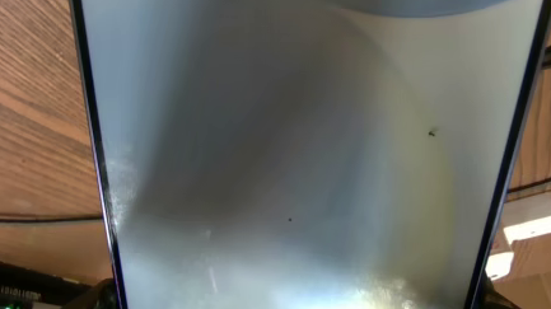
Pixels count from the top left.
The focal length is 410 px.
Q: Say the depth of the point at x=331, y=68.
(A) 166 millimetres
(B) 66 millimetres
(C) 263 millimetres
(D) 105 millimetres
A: (B) 66 millimetres
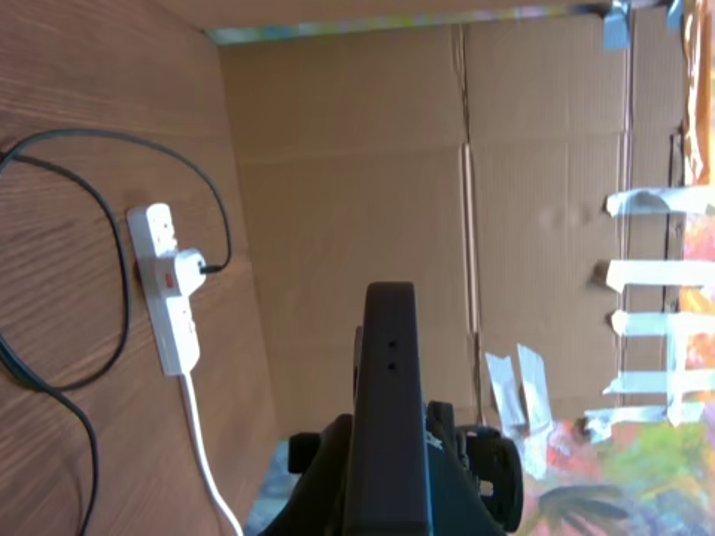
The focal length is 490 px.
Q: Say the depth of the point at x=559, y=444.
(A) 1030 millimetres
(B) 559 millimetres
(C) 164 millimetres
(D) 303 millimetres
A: (A) 1030 millimetres
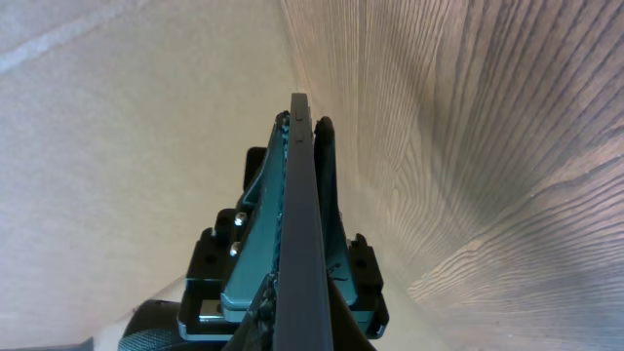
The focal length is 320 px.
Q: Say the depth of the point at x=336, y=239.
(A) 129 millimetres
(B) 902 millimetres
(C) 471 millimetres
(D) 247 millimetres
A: (A) 129 millimetres
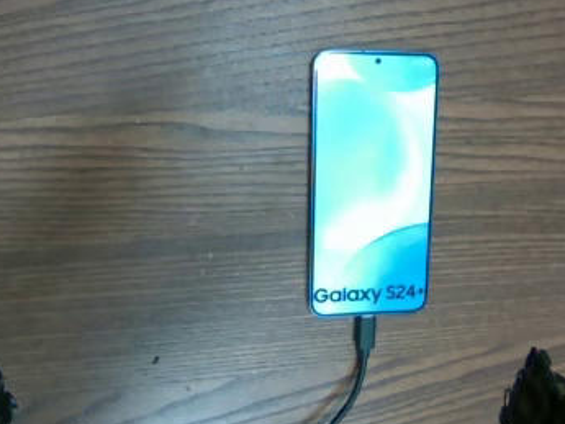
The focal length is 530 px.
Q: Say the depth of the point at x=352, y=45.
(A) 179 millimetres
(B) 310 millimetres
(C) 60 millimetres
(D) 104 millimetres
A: (B) 310 millimetres
